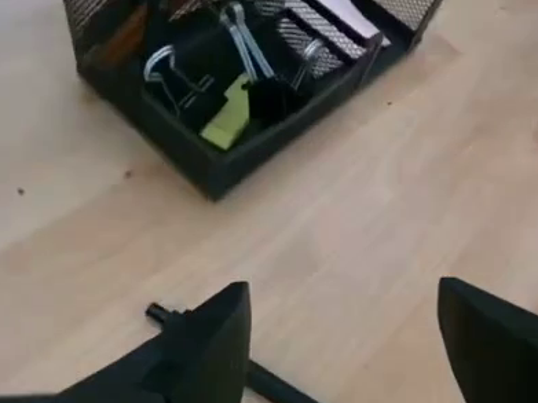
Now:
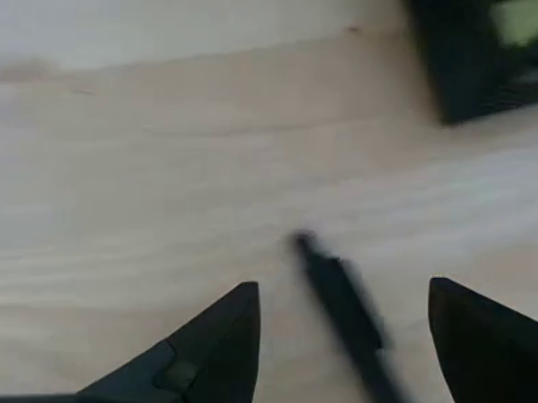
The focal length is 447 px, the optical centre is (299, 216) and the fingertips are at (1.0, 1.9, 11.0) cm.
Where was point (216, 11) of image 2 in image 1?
[29, 200]
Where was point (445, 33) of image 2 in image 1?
[185, 157]
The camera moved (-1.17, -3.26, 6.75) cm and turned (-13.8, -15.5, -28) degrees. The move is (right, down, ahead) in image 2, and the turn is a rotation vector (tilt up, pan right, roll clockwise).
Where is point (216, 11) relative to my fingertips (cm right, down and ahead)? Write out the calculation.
Same point in image 1: (29, 200)
Lens distortion: small
Corrected for the turn = (29, 200) rotated by (13.8, 15.5, 28) degrees = (219, 7)
Shift in y = 7 - 11 = -4 px, too small to triangulate
Estimated depth ~ 13.8 cm
Right of the camera = (x - centre x) * depth / focal length = (216 - 299) * 13.8 / 447 = -2.6 cm
Down from the camera = (y - centre y) * depth / focal length = (11 - 216) * 13.8 / 447 = -6.3 cm
From the fingertips = (right, down, depth) - fingertips = (-2.6, -6.3, 13.8) - (1.0, 1.9, 11.0) = (-3.6, -8.2, 2.8) cm
Would the fingertips close on that exact spot? no
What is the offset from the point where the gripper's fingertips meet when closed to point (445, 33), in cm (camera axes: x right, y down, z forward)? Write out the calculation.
Same point in image 1: (185, 157)
Lens distortion: small
Corrected for the turn = (185, 157) rotated by (13.8, 15.5, 28) degrees = (370, 27)
Shift in x = 370 - 445 = -75 px
Pixels from centre = 370 - 299 = 71 px
Depth = (focal length * move right - pixels from centre * move ahead) / shift = (447 * (-1.17) - 71 * 6.75) / (-75) = (-522.99 - 479.25) / (-75) = -1002.24 / (-75) = 13.4 cm
Right of the camera = (x - centre x) * depth / focal length = (445 - 299) * 13.4 / 447 = 4.4 cm
Down from the camera = (y - centre y) * depth / focal length = (33 - 216) * 13.4 / 447 = -5.5 cm
From the fingertips = (right, down, depth) - fingertips = (4.4, -5.5, 13.4) - (1.0, 1.9, 11.0) = (3.4, -7.4, 2.4) cm
Would the fingertips close on that exact spot? no
